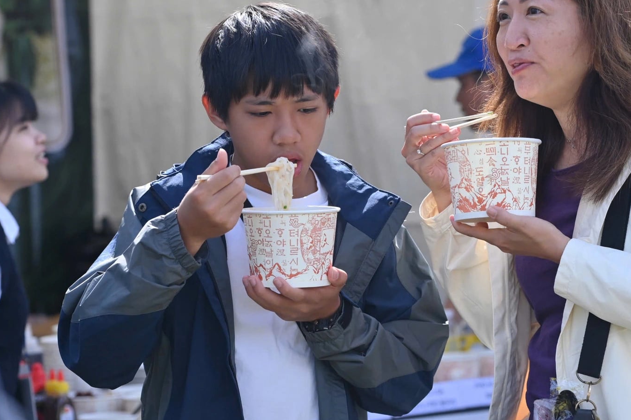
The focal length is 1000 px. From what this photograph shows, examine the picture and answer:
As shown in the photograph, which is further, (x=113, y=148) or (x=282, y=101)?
(x=113, y=148)

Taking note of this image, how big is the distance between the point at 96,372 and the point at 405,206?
723 mm

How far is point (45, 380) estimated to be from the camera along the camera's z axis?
15.1 feet

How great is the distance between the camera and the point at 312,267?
1924 millimetres

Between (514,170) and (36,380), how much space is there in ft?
10.2

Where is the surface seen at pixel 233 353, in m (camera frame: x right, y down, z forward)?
(-0.16, 0.29, 2.00)

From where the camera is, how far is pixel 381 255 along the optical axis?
2.12 meters

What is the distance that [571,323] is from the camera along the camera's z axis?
79.1 inches

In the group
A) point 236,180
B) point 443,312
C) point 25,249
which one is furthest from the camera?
point 25,249

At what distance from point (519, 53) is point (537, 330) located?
625 millimetres

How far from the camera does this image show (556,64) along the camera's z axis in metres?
2.08

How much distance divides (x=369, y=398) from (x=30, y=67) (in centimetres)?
418

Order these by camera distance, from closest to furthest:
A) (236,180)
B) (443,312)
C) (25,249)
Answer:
1. (236,180)
2. (443,312)
3. (25,249)

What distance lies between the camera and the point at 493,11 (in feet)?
7.76

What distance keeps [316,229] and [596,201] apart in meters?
0.57

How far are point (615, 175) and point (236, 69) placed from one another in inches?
31.4

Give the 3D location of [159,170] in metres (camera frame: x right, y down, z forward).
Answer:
(-0.95, -0.24, 6.05)

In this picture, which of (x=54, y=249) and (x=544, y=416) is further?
(x=54, y=249)

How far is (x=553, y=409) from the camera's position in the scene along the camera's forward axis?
203 centimetres

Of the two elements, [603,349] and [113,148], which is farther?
[113,148]

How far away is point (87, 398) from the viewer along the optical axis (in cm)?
448

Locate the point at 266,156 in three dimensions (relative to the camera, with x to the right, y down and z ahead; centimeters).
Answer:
(-10, -11, 207)

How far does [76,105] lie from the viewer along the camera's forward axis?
231 inches
